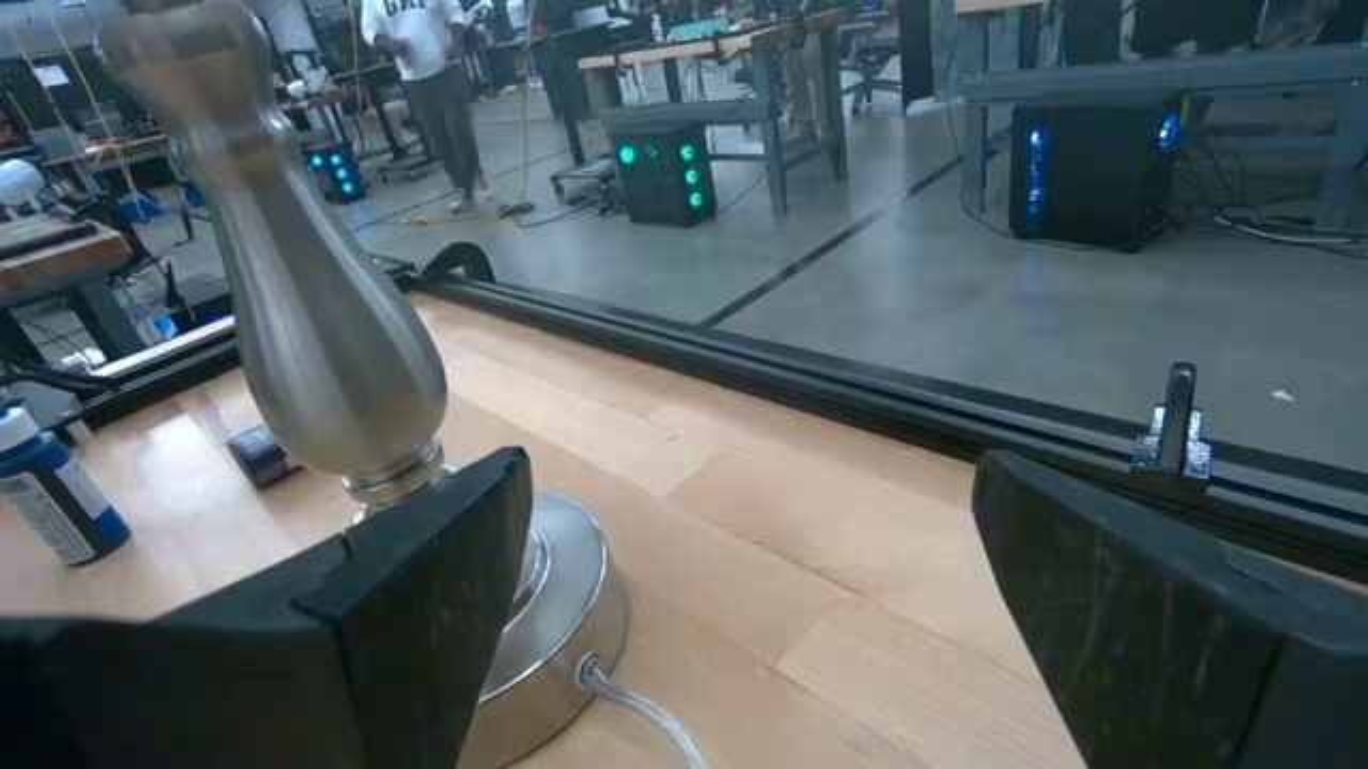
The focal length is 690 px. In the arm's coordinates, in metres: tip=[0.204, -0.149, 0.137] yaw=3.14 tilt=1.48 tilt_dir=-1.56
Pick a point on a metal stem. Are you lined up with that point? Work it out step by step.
Metal stem: at (300, 300)
Where the gripper would land if lowered vertically: below the picture
Error right in the picture ≈ -0.123 m
Error up in the picture ≈ 0.107 m
Picture right, in the arm's axes = (cos(yaw), sin(yaw)) = (cos(3.14), sin(3.14)) = (-1.000, 0.002)
Picture up, in the arm's axes = (-sin(yaw), cos(yaw)) = (-0.002, -1.000)
Move = error right * picture right + error up * picture up = -0.123 * (-1.000, 0.002) + 0.107 * (-0.002, -1.000) = (0.123, -0.107) m
Goal = tip + move = (0.204, -0.149) + (0.123, -0.107) = (0.327, -0.256) m
Length of the move = sqrt(0.123^2 + (-0.107)^2) = 0.163 m
Lined up (within 0.02 m)? 0.163 >= 0.02, so no
